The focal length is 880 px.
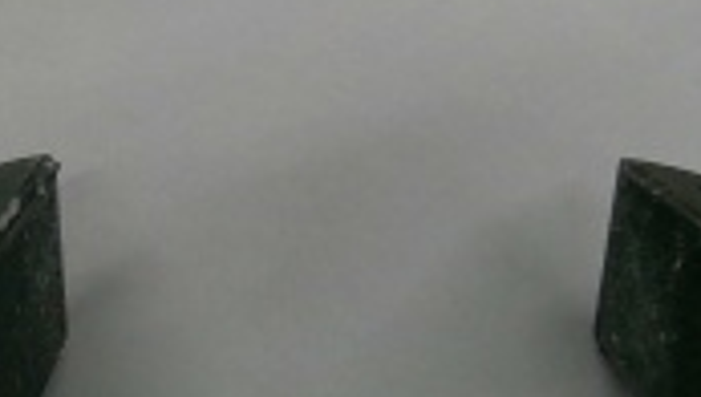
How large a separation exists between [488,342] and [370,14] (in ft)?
0.17

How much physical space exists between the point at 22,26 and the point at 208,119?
0.03m

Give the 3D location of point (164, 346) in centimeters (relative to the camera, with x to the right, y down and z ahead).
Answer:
(-2.3, 1.8, 10.7)

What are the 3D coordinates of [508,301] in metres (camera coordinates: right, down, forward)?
(0.019, 0.013, 0.114)

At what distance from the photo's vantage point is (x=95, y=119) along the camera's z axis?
0.12 m

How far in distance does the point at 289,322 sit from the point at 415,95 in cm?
3.8

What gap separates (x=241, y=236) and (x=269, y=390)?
21 mm

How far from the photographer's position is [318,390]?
0.11 metres

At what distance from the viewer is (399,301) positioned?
113 mm

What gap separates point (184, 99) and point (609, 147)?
6.0 cm

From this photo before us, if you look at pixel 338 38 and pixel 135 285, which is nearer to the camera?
pixel 135 285

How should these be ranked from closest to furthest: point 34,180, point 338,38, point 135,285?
point 34,180 → point 135,285 → point 338,38

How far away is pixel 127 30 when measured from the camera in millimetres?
128

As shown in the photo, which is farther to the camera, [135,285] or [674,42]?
[674,42]

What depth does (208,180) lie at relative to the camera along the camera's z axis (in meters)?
0.12

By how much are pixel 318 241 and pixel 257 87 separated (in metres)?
0.03

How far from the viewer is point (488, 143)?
125 millimetres

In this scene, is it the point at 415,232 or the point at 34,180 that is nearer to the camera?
the point at 34,180

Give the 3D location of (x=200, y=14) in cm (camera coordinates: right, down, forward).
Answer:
(-2.3, -2.8, 13.1)

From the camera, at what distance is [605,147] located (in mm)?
126

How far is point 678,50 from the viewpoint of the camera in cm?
13.5

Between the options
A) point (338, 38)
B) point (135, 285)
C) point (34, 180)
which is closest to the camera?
point (34, 180)

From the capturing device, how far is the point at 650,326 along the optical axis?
3.51 inches
